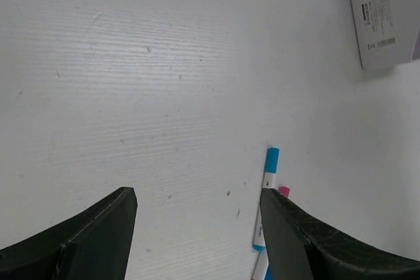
Relative to my gripper, is the pen located at [270, 172] on the left or the right?
Answer: Right.
Based on this wrist cam shot, is the box located at [394, 6] left of where the TCP is now?
Answer: No.
By how much should the gripper move forward to bring its tips level with the pen located at [270, 172] (m)?
Answer: Roughly 0.157 m.
